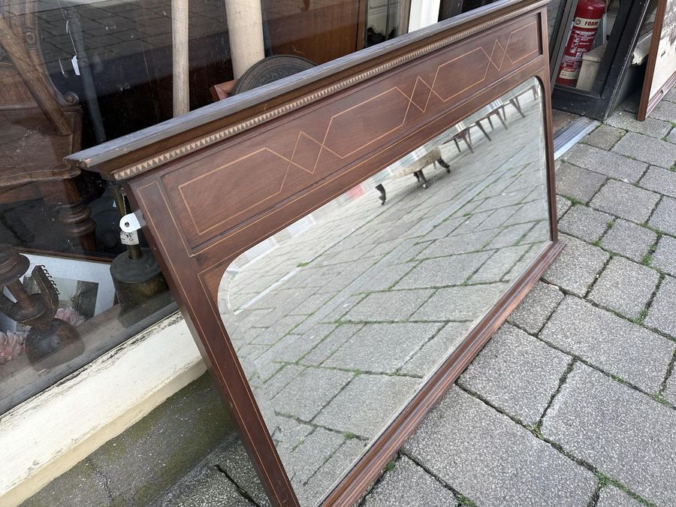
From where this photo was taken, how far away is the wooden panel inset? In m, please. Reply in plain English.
The z-distance from the camera to the wooden panel inset is 1.21 m.

